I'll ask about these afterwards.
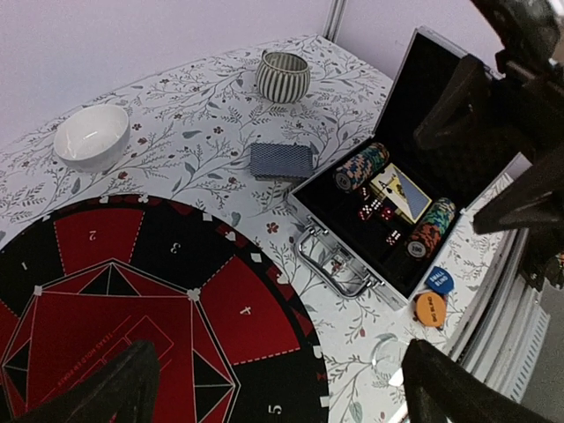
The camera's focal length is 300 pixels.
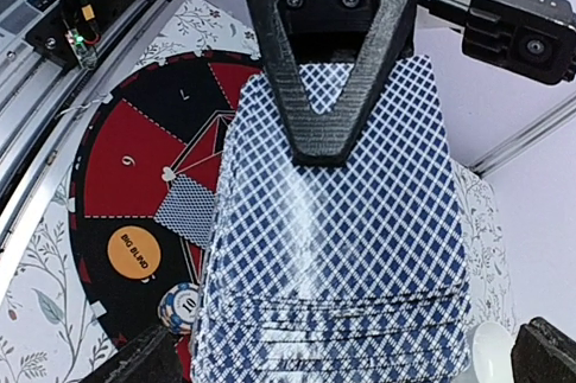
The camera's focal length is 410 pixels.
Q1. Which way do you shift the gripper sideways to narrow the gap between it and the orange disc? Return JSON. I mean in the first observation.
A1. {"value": "right"}

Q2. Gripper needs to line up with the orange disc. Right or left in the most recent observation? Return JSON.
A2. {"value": "left"}

